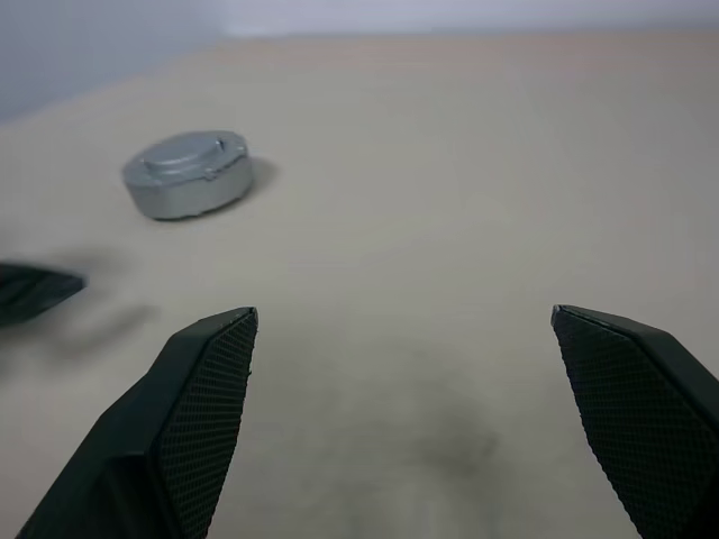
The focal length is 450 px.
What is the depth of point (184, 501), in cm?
6.4
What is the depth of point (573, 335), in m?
0.094
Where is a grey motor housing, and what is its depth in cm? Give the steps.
Location: (191, 174)
Endpoints: (131, 194), (247, 155)
Size in the image = sqrt((247 - 131)**2 + (194 - 155)**2) = 122 px
Real size ~ 8.1 cm
Distance = focal length * real size / size in the image = 450 * 8.1 / 122 = 29.9 cm
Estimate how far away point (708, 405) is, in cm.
6.1
